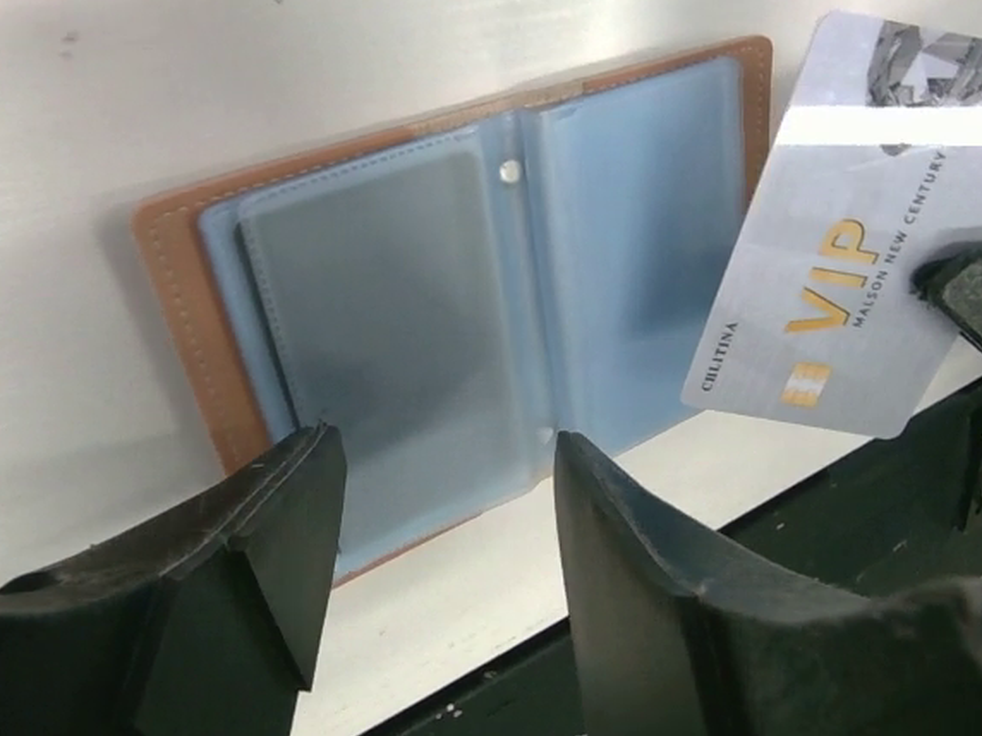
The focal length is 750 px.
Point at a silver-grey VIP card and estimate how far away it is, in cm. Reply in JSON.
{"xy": [931, 120], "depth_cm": 13.5}
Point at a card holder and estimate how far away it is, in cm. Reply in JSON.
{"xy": [435, 287], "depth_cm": 16.8}
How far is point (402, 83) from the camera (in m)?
0.151
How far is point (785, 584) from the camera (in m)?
0.074
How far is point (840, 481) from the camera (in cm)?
29.2
